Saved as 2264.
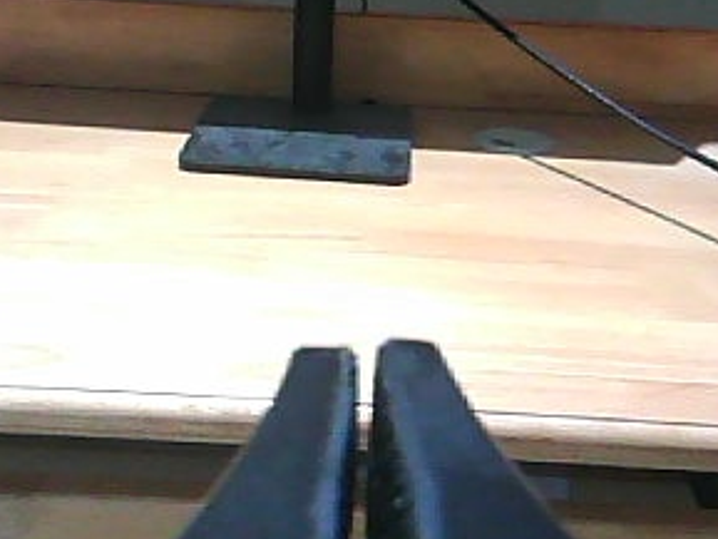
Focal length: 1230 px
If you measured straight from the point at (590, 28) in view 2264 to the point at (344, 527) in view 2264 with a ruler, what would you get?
Approximately 101 centimetres.

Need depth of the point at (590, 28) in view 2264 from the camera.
The point at (590, 28) in view 2264 sits about 105 centimetres away.

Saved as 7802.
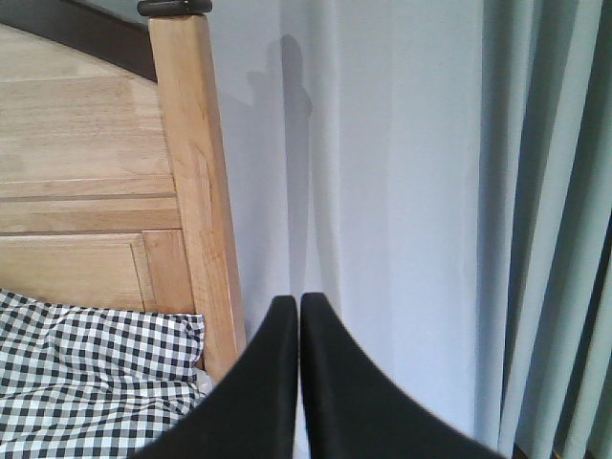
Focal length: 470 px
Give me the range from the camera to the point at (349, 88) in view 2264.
105 centimetres, roughly.

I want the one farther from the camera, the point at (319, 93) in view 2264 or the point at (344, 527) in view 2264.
the point at (319, 93) in view 2264

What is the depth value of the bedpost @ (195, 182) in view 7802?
Approximately 67 centimetres.

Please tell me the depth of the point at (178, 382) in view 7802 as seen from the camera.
The point at (178, 382) in view 7802 sits about 72 centimetres away.

